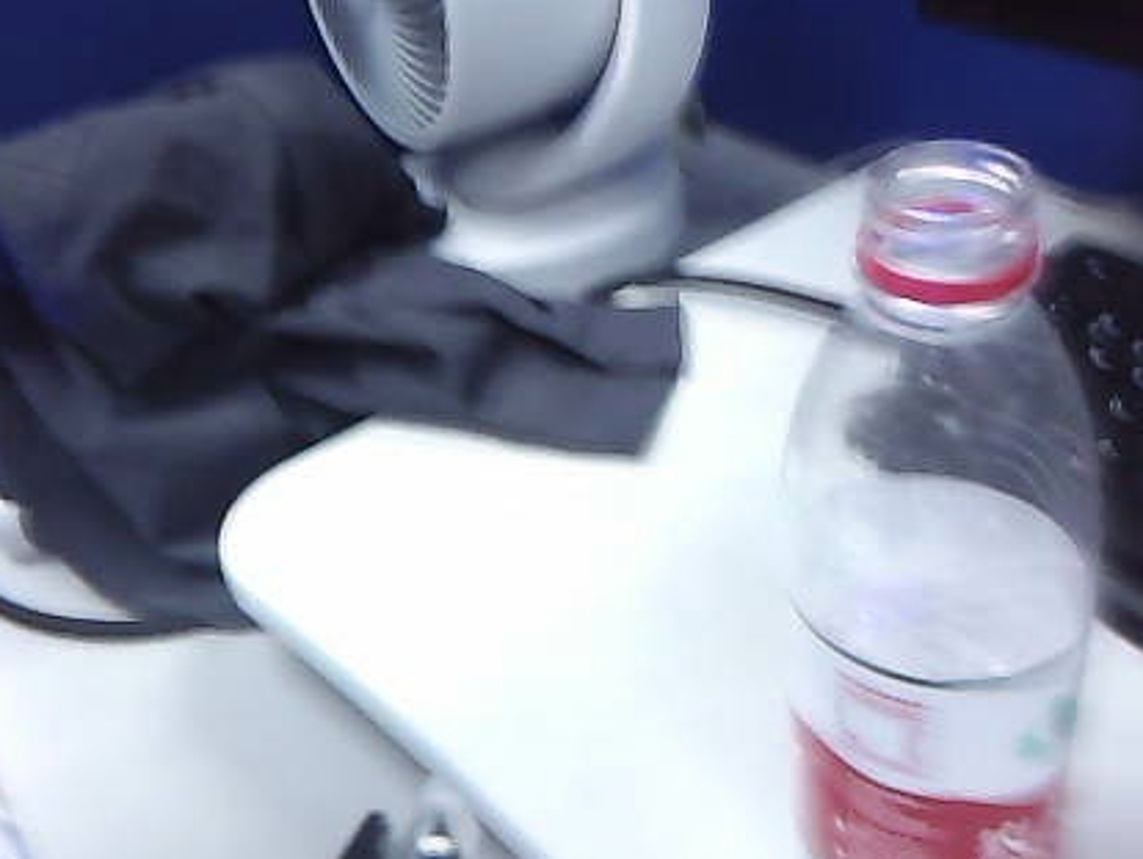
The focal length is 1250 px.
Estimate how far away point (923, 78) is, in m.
0.732
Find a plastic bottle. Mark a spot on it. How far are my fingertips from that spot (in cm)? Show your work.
Where the fingertips would meet: pixel (401, 830), depth ~ 9.6 cm
Plastic bottle: pixel (940, 470), depth ~ 23.6 cm
Forward = object depth - fingertip depth = 23.6 - 9.6 = 14.0 cm
Right of the fingertips ~ 8.8 cm
Down from the fingertips ~ -1.3 cm
Distance = sqrt(forward**2 + right**2 + down**2) = sqrt(14.0**2 + 8.8**2 + (-1.3)**2) = 16.6 cm
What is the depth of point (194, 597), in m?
0.540
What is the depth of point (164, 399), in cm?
56.0
